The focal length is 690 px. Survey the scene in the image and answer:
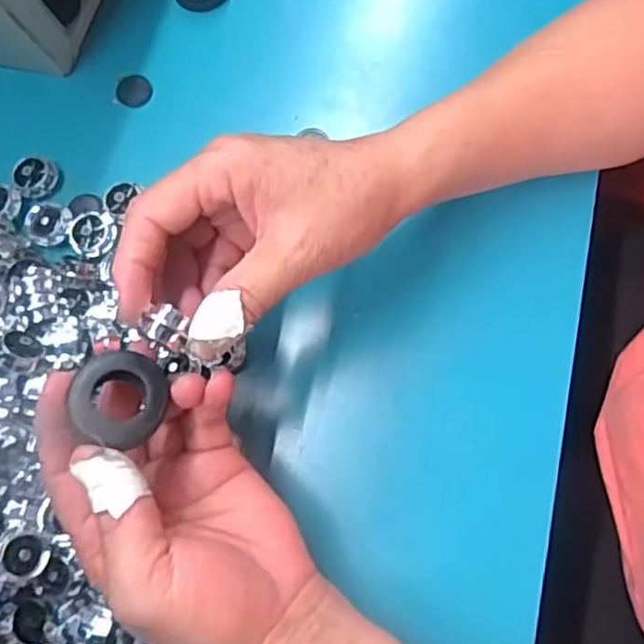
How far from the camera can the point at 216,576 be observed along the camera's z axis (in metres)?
0.279

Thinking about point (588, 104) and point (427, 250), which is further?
point (427, 250)

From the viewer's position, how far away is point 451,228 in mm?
375

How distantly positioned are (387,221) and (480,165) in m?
0.057

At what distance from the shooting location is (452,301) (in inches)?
15.24

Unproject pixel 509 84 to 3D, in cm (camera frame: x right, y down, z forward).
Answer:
(8.9, -11.3, 30.7)

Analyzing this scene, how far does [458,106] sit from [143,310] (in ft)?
0.535

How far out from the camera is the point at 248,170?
0.274 m

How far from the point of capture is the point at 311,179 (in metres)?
0.276

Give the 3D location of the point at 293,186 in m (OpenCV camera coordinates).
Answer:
(-0.011, -0.056, 0.275)

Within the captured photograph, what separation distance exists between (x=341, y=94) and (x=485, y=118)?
135 millimetres

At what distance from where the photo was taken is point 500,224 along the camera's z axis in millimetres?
371

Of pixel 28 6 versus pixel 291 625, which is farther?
pixel 28 6

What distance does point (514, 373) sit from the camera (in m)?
0.388

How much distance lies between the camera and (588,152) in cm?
32.9

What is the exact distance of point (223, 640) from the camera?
277mm

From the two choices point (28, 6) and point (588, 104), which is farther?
point (28, 6)

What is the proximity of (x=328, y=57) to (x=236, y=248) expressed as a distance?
0.168 m

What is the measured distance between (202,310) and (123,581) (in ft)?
0.328

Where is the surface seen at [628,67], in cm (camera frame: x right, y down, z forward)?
(14.9, -12.4, 30.9)

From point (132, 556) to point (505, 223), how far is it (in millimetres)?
240
